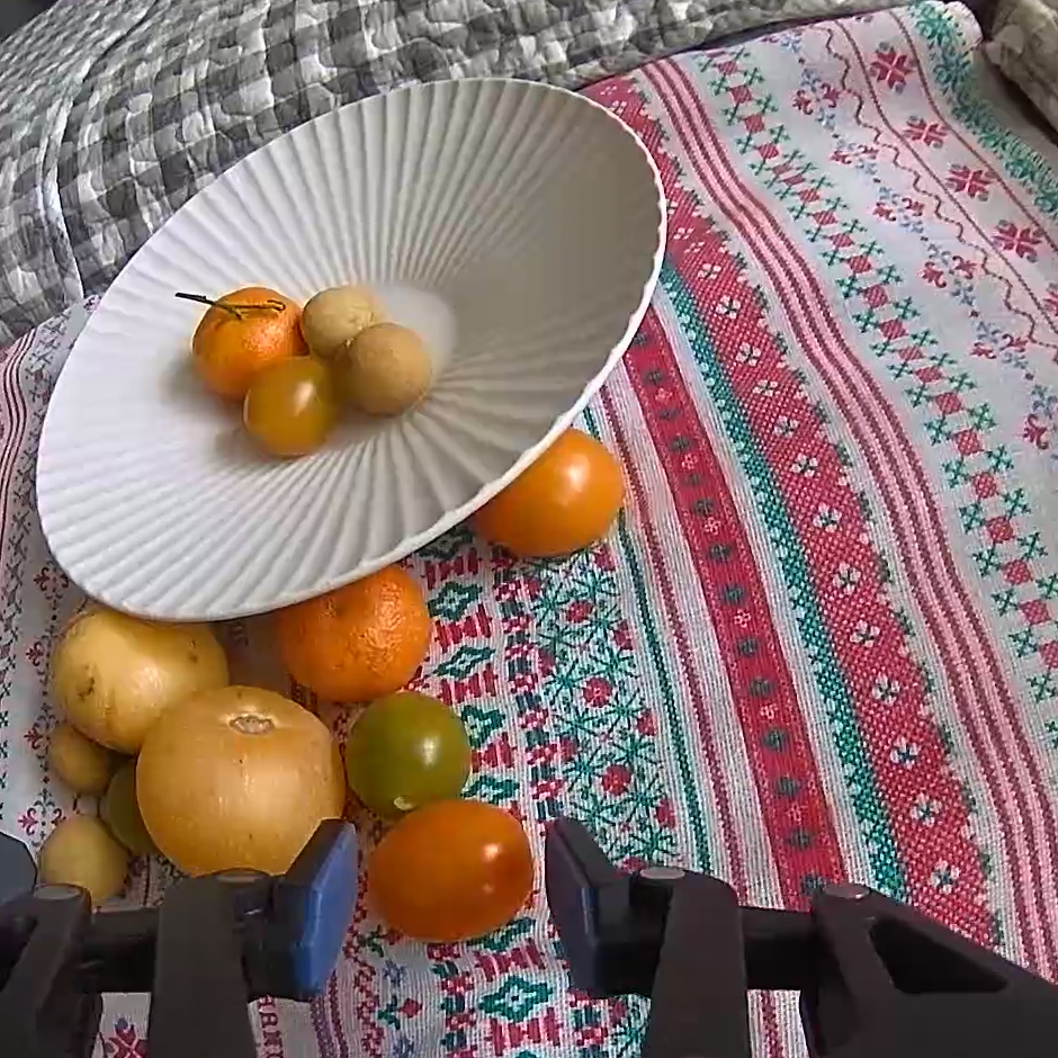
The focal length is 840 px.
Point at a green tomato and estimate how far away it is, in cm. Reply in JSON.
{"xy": [409, 753], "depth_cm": 18.2}
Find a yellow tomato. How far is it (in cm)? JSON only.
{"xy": [290, 406], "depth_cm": 23.1}
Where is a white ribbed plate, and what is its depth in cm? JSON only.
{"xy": [364, 140], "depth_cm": 26.3}
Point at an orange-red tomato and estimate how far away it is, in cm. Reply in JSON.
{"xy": [450, 871], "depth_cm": 16.6}
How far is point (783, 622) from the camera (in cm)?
17.6
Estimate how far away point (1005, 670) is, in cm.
15.0
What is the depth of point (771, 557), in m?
0.18
